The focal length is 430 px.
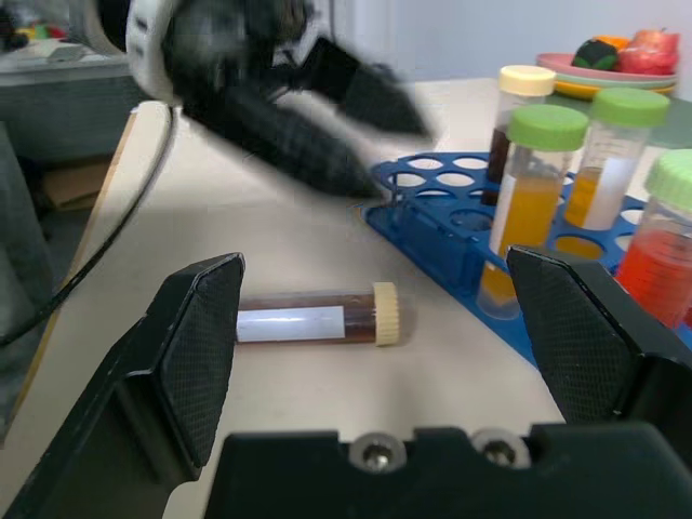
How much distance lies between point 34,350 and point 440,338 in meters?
0.231

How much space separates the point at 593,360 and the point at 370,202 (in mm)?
103

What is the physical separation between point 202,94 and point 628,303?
156mm

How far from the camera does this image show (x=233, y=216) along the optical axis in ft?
1.125

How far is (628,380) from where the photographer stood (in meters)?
0.063

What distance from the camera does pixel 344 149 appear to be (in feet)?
0.497

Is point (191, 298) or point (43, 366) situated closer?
point (191, 298)

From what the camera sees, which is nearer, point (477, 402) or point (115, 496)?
point (115, 496)

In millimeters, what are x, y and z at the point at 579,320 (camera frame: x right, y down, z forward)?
(42, 11, 74)

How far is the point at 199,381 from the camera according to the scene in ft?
0.243

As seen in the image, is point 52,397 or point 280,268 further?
point 280,268

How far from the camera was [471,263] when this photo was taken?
9.54 inches

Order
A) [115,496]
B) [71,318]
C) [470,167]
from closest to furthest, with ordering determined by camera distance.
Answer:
1. [115,496]
2. [71,318]
3. [470,167]

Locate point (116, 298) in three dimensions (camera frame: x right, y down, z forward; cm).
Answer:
(-13.8, 2.4, 26.3)

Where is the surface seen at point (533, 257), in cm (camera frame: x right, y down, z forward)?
(4.3, 0.0, 9.4)

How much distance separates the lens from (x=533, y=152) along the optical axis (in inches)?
7.39

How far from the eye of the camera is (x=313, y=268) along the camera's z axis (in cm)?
28.4

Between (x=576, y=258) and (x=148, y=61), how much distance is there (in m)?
0.163

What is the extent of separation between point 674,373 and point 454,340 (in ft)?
0.566

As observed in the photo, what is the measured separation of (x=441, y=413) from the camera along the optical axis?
0.629 feet

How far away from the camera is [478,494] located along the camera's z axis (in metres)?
0.044

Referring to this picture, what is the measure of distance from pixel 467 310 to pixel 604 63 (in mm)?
576

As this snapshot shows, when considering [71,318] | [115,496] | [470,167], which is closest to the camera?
[115,496]
